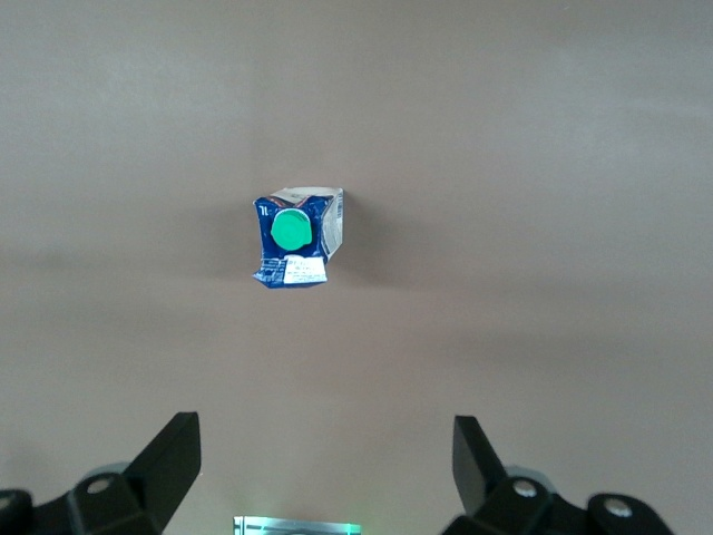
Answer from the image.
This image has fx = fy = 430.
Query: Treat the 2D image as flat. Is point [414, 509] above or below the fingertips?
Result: Below.
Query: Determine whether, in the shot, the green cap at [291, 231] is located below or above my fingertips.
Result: Above.
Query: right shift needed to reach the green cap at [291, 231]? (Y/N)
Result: N.
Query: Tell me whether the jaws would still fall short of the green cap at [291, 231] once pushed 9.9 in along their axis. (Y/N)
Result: N.
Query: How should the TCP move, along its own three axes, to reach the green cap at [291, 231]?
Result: 1.7 in left, then 2.7 in up, then 7.7 in forward.
